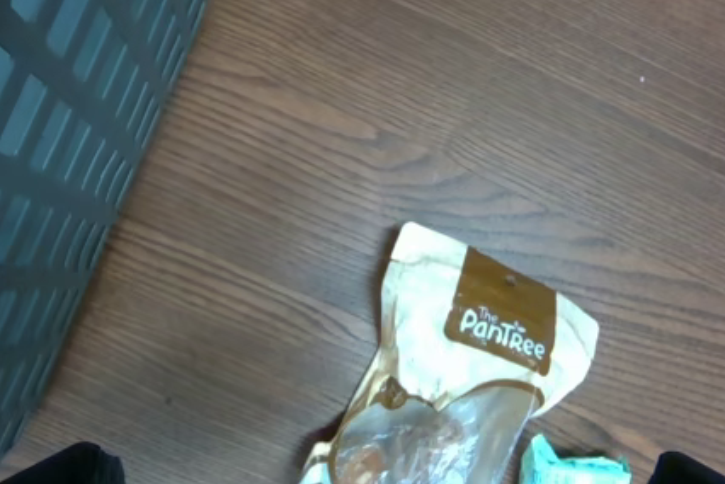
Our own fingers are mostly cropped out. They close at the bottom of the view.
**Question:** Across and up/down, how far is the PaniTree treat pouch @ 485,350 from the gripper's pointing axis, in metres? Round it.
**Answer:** Shift 0.06 metres to the right and 0.11 metres down.

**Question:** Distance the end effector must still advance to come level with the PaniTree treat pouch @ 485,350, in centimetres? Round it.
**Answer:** Around 21 centimetres forward.

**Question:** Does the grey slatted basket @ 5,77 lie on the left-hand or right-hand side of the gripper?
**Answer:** Going by the photo, left.

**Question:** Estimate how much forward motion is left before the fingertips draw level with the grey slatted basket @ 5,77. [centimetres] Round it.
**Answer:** 10 centimetres.

